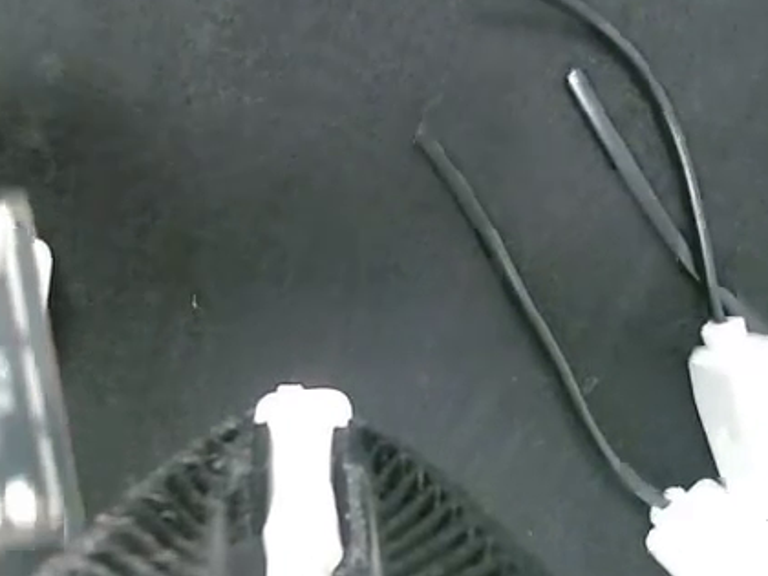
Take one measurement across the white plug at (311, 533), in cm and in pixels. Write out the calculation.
Real size ≈ 1.2 cm
Edges: (262, 533), (341, 533)
Apparent size = 341 - 262 = 79 px
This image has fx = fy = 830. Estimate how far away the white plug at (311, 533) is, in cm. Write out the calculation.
Depth = focal length · real size / apparent size = 830 · 1.2 / 79 = 12.6 cm
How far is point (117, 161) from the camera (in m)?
0.211
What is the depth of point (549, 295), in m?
0.232
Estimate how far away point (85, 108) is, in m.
0.207
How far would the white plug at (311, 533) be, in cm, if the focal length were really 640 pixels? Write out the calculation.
Depth = focal length · real size / apparent size = 640 · 1.2 / 79 = 9.7 cm
